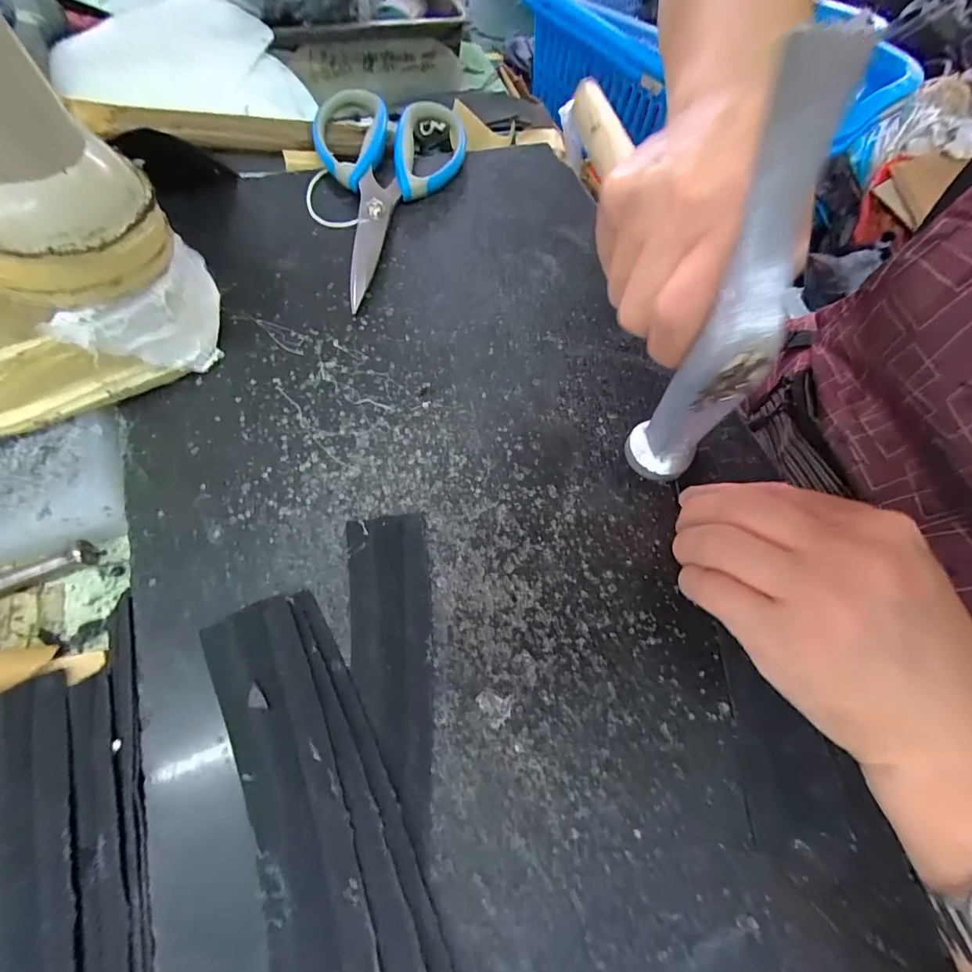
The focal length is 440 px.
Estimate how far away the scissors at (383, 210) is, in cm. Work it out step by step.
Opposite edges: (354, 89), (354, 314)
True size across the view ≈ 14.2 cm
Apparent size = 314 - 89 = 225 px
Distance = focal length × true size / apparent size = 440 × 14.2 / 225 = 27.8 cm
